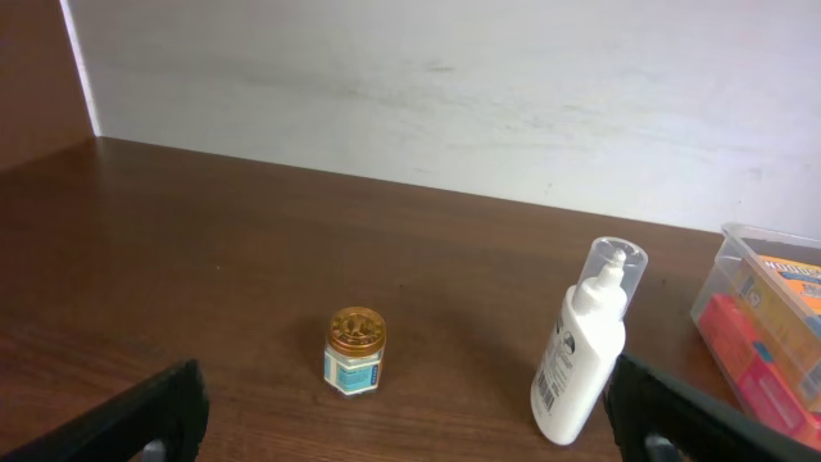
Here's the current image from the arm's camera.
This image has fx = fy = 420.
> Seen from the camera, to align the gripper with the bottle at (585, 345), should I move the bottle at (585, 345) right or left?
Left.
> Should the camera swing left or right to bring the bottle at (585, 345) toward the centre of the view?
Right.
